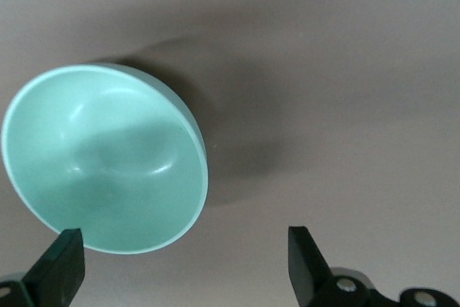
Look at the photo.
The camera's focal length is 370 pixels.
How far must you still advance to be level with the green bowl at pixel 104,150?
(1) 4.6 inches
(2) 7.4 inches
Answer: (1)
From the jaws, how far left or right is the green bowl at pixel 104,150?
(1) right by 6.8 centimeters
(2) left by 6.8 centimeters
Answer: (2)
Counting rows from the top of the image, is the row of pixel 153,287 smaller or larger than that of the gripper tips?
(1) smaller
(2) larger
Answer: (2)
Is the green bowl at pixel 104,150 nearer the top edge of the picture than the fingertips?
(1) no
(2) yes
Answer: (2)
